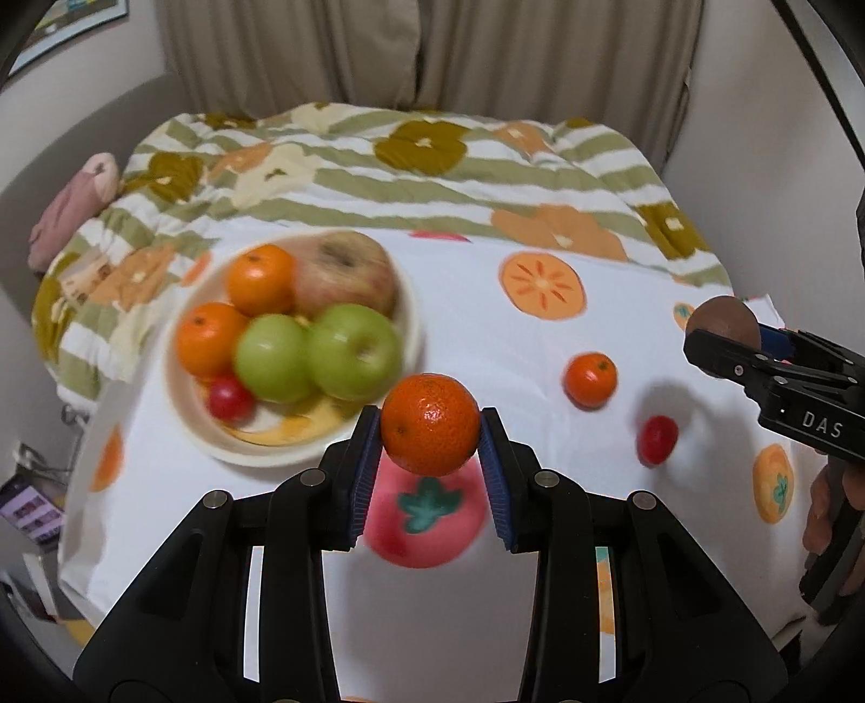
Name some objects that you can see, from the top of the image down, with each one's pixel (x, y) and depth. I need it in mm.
- striped floral blanket: [578, 185], 681 mm
- red apple: [339, 267], 197 mm
- green apple: [354, 351], 163 mm
- green apple: [271, 356], 175 mm
- small red fruit: [228, 401], 178 mm
- white bowl: [205, 432], 169 mm
- small red fruit: [657, 438], 180 mm

